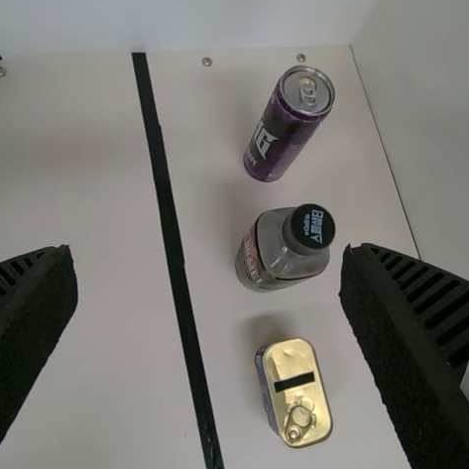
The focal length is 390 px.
### Looking at the frame, which way is the can at (x=302, y=96) from the bottle at (x=283, y=251), up or down?
up

### Is a gripper opening of 7cm too small to fit around the can at (x=302, y=96)? (yes/no)
no

